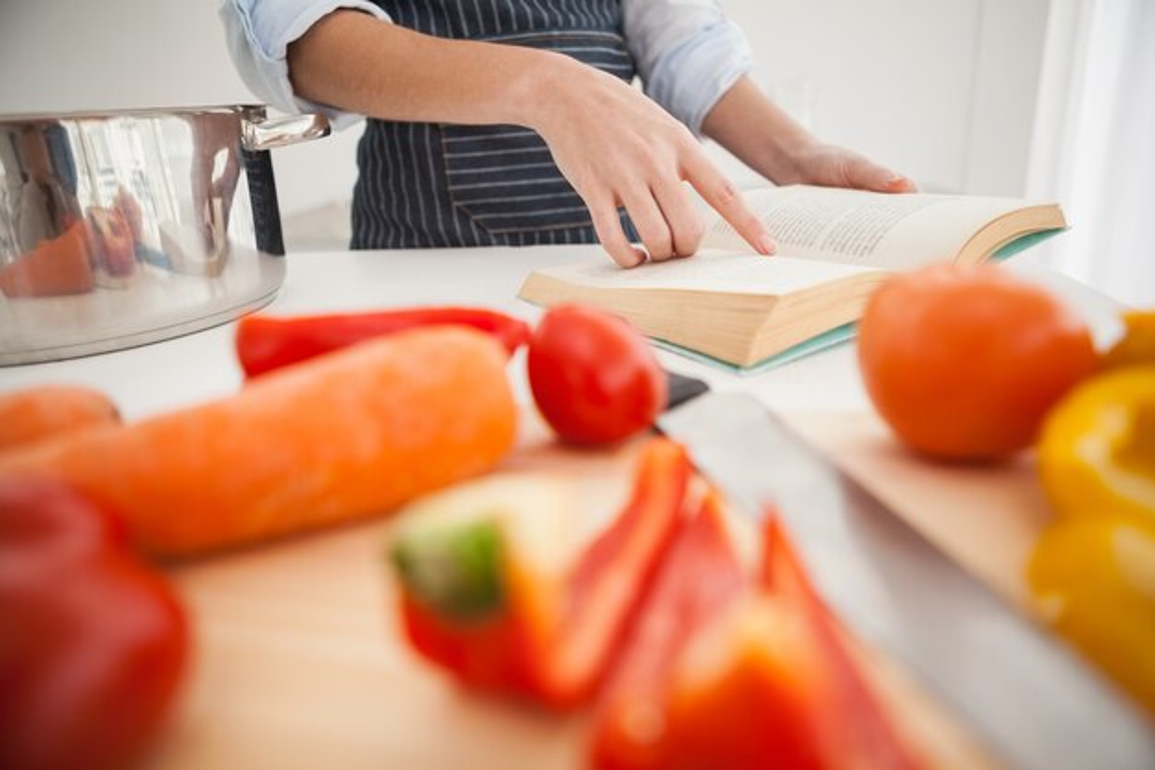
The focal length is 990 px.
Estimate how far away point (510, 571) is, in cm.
21.0
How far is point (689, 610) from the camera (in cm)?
24.6
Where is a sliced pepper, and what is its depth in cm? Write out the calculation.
Location: (532, 580)
Edge pixels: (406, 632), (679, 517)
Size in the image = √((679 - 406)² + (632 - 517)²) = 296 px
True size ≈ 6.6 cm
Depth = focal length · true size / size in the image = 990 · 6.6 / 296 = 22.1 cm
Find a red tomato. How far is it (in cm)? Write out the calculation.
Location: (969, 359)
Edge pixels: (858, 355), (1096, 362)
Size in the image = √((1096 - 858)² + (362 - 355)²) = 238 px
True size ≈ 7.2 cm
Depth = focal length · true size / size in the image = 990 · 7.2 / 238 = 29.9 cm
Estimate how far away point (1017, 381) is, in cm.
29.6
